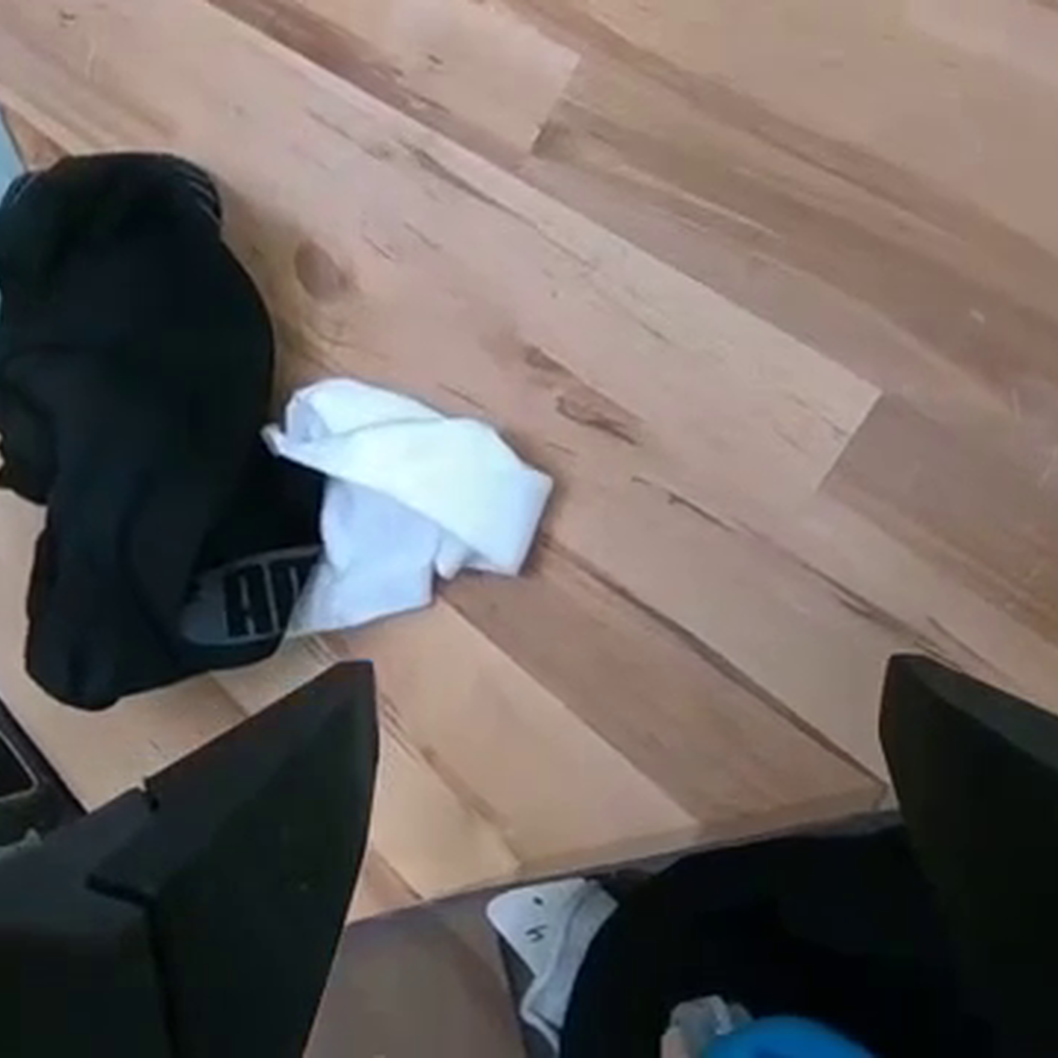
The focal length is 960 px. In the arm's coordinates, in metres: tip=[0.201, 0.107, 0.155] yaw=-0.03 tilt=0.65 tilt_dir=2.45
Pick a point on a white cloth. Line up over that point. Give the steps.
White cloth: pixel (436, 498)
Where the gripper would land: (928, 612)
Offset right in the picture ≈ -0.144 m
Offset up in the picture ≈ 0.034 m
Picture right, in the arm's axes = (cos(yaw), sin(yaw)) = (cos(-0.03), sin(-0.03)) = (1.000, -0.030)
Picture up, in the arm's axes = (-sin(yaw), cos(yaw)) = (0.030, 1.000)
Move = offset right · picture right + offset up · picture up = -0.144 · (1.000, -0.030) + 0.034 · (0.030, 1.000) = (-0.143, 0.038) m
New position = tip + move = (0.201, 0.107) + (-0.143, 0.038) = (0.058, 0.145) m
Length of the move = √((-0.143)² + 0.038²) = 0.148 m
Already lined up (within 0.02 m)? 0.148 ≥ 0.02, so no
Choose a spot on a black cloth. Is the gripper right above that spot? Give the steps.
Black cloth: pixel (116, 368)
Where the gripper would land: (928, 612)
Offset right in the picture ≈ -0.267 m
Offset up in the picture ≈ 0.083 m
Picture right, in the arm's axes = (cos(yaw), sin(yaw)) = (cos(-0.03), sin(-0.03)) = (1.000, -0.030)
Picture up, in the arm's axes = (-sin(yaw), cos(yaw)) = (0.030, 1.000)
Move = offset right · picture right + offset up · picture up = -0.267 · (1.000, -0.030) + 0.083 · (0.030, 1.000) = (-0.265, 0.091) m
New position = tip + move = (0.201, 0.107) + (-0.265, 0.091) = (-0.064, 0.198) m
Length of the move = √((-0.265)² + 0.091²) = 0.280 m
Lined up (within 0.02 m)? 0.280 ≥ 0.02, so no
